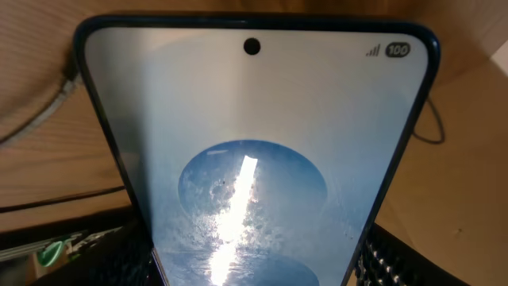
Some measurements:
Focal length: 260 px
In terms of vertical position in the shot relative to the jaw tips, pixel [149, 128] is further up.
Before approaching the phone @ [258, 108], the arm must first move 0.2 centimeters right and 5.1 centimeters up.
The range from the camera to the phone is 6.6 centimeters.
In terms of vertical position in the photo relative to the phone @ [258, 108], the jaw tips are further down.
